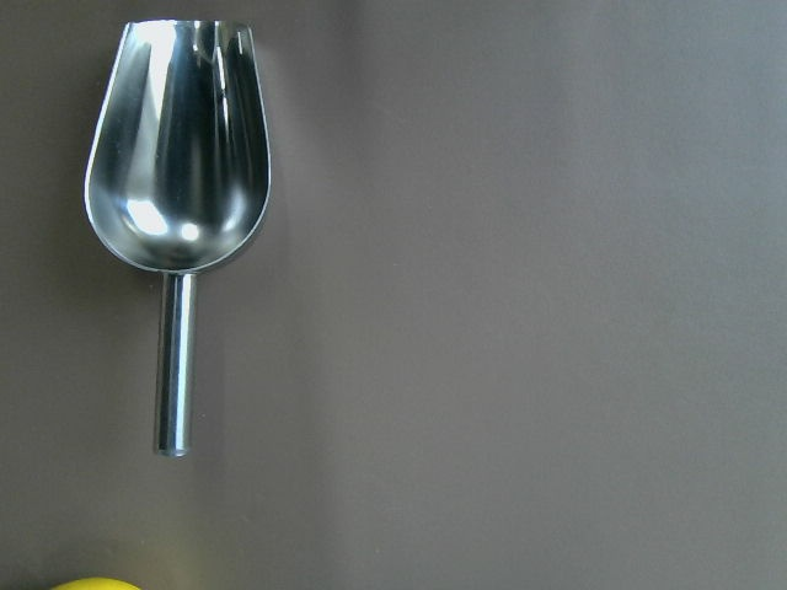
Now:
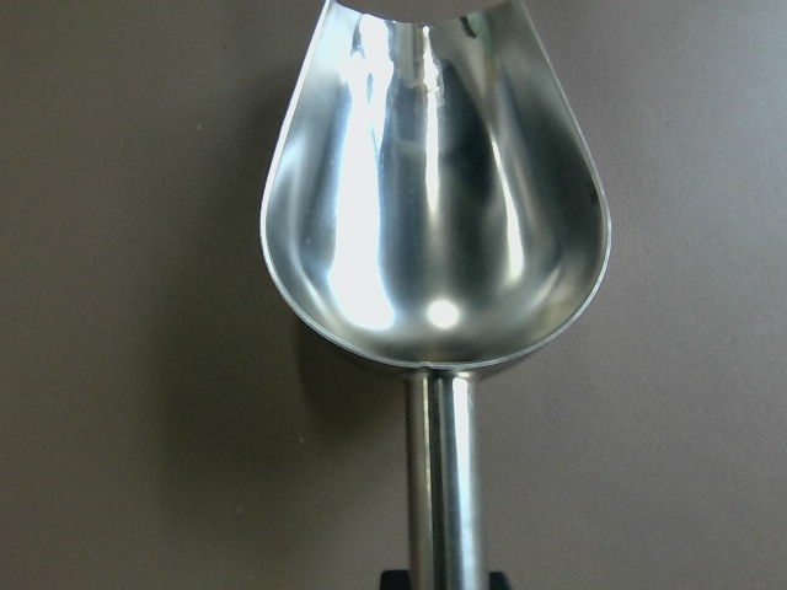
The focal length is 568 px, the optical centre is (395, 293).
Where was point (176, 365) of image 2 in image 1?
[84, 238]
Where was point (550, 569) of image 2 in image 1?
[273, 368]
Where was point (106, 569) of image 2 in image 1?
[51, 338]
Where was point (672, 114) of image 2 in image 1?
[401, 116]
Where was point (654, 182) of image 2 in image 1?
[378, 162]
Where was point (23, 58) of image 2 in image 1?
out of view
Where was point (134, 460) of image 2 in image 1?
[63, 286]
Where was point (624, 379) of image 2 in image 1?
[332, 279]
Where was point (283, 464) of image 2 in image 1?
[141, 299]
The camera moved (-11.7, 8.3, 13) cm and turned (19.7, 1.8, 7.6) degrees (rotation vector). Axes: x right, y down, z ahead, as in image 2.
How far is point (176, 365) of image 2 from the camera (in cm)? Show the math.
Match in image 1: (84, 238)
Lens distortion: small
Corrected for the turn = (84, 238) rotated by (-19.7, -1.8, -7.6) degrees = (56, 483)
Shift in x = 56 − 176 = -120 px
Pixels from centre = 56 − 395 = -339 px
Depth = (focal length × move right − pixels from centre × move ahead) ÷ shift = (568 × (-11.7) − (-339) × 13) ÷ (-120) = (-6645.6 − (-4407)) ÷ (-120) = -2238.6 ÷ (-120) = 18.7 cm
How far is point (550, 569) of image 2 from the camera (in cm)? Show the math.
Match in image 1: (273, 368)
Lens distortion: small
Corrected for the turn = (273, 368) rotated by (-19.7, -1.8, -7.6) degrees = (265, 606)
Shift in x = 265 − 550 = -285 px
Pixels from centre = 265 − 395 = -130 px
Depth = (focal length × move right − pixels from centre × move ahead) ÷ shift = (568 × (-11.7) − (-130) × 13) ÷ (-285) = (-6645.6 − (-1690)) ÷ (-285) = -4955.6 ÷ (-285) = 17.4 cm
